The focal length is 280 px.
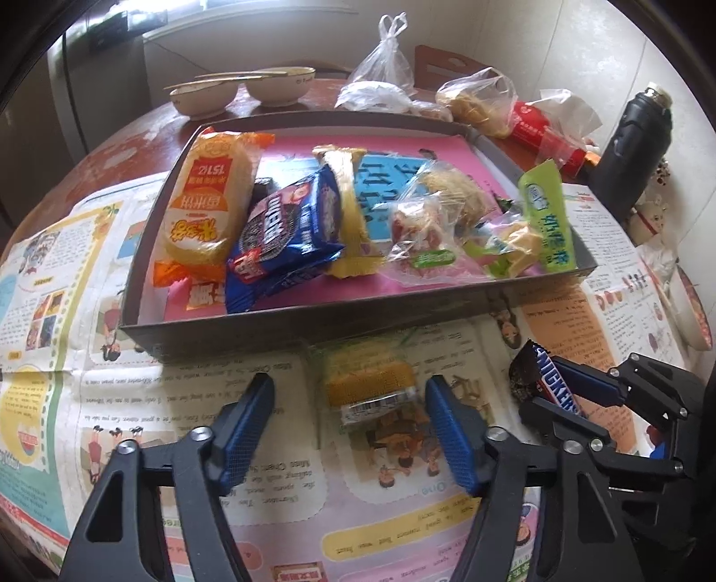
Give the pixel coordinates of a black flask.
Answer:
(636, 139)

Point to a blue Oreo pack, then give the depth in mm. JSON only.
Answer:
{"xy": [287, 228], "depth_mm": 111}

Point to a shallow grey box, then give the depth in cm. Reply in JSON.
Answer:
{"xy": [313, 320], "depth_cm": 11.1}

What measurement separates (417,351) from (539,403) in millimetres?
72

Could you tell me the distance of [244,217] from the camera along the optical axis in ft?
0.45

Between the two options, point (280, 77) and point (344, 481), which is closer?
point (344, 481)

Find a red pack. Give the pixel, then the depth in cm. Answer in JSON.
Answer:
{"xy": [546, 134], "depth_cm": 29.2}

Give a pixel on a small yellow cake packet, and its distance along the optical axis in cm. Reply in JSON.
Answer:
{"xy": [372, 385], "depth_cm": 10.5}

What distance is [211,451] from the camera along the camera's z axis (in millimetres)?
67

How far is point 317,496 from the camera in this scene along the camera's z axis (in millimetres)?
97

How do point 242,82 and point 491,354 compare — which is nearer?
point 491,354

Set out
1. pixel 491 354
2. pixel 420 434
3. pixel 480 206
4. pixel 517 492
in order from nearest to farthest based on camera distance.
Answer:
1. pixel 517 492
2. pixel 420 434
3. pixel 491 354
4. pixel 480 206

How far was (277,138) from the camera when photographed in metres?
0.23

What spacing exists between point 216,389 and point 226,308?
0.133 feet

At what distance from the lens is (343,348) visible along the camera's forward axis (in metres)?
0.11

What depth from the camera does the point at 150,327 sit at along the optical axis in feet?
0.29

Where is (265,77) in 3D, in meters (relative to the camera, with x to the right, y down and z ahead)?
(-0.122, -0.322, 0.273)

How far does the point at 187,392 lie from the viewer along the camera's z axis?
0.11 meters

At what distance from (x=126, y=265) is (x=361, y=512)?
8.36 inches

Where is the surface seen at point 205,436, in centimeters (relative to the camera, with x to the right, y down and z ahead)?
(-4.5, 4.0, 7.0)

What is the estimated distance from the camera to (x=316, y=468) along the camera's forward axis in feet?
0.34
